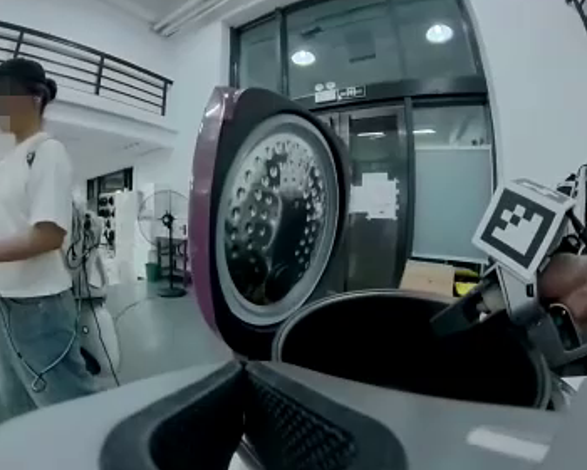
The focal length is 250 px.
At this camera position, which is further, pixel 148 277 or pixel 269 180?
pixel 148 277

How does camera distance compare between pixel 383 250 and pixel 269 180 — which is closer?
pixel 269 180

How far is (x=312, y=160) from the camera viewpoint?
0.301m

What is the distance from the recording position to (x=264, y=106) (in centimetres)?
19.2

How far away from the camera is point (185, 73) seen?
3.725 m

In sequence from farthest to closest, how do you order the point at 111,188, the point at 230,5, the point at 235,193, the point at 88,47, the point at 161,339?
the point at 111,188 → the point at 230,5 → the point at 88,47 → the point at 161,339 → the point at 235,193

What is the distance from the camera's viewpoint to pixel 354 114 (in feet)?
9.918

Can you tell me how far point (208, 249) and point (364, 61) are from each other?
12.145 feet

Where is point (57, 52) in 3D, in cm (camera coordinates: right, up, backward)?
(-303.4, 258.1, -203.5)

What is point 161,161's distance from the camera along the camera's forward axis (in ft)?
13.411

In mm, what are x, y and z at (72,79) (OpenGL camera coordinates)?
(-2918, 2233, -2321)

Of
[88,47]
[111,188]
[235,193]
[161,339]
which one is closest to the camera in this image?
[235,193]

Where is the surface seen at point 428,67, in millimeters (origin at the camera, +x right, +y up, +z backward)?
(1674, 1942, -2623)

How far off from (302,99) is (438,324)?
350.1 centimetres

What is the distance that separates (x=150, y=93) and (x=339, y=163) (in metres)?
4.675

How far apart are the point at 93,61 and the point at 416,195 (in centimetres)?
477.0

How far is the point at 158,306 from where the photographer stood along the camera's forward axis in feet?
8.639

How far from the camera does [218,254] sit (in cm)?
18.0

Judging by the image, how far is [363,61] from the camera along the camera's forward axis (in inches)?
115.78

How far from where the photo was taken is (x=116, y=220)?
415.3 centimetres

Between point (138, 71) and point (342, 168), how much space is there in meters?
4.711

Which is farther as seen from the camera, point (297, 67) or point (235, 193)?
point (297, 67)

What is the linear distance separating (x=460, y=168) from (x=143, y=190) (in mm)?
4602
